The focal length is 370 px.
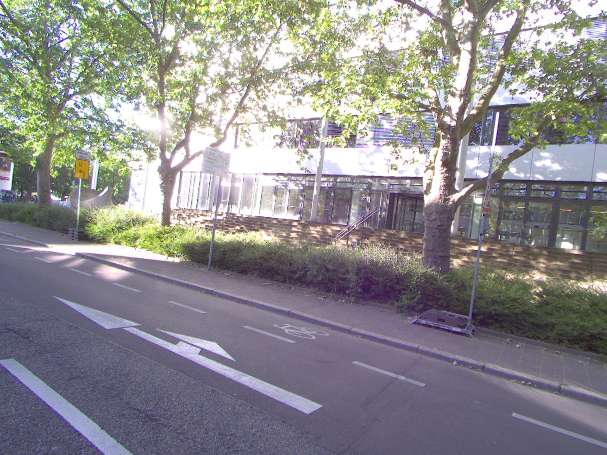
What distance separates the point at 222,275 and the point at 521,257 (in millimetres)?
10836

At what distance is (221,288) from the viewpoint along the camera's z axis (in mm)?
9100

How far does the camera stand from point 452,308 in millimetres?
7627

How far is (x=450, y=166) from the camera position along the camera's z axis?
27.8 feet

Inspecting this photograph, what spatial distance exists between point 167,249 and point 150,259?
659 millimetres

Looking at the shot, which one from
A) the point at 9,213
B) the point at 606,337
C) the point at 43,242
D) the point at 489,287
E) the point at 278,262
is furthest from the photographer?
the point at 9,213

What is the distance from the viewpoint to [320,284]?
9459 millimetres

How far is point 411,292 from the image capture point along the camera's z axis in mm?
8103

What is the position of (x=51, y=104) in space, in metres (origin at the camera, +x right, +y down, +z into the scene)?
(-10.79, -5.07, 16.73)

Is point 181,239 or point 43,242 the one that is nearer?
point 181,239

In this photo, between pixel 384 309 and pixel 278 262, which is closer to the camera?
pixel 384 309

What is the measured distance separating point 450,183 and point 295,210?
23.0 m

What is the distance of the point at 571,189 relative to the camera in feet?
69.2

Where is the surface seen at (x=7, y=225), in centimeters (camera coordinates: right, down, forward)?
(-1436, -6, 1891)

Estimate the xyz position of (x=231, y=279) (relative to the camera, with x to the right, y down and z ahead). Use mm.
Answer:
(-1968, 1386, 10342)

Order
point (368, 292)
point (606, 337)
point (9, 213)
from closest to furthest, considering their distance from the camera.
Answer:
point (606, 337)
point (368, 292)
point (9, 213)

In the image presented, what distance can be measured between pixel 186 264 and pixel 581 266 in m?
13.5

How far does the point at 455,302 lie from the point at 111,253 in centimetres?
1088

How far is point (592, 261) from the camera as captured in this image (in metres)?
12.7

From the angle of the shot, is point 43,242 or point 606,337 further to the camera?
point 43,242

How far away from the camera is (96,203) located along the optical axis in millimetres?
18524

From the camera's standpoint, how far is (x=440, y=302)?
7819mm

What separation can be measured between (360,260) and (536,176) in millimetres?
13842
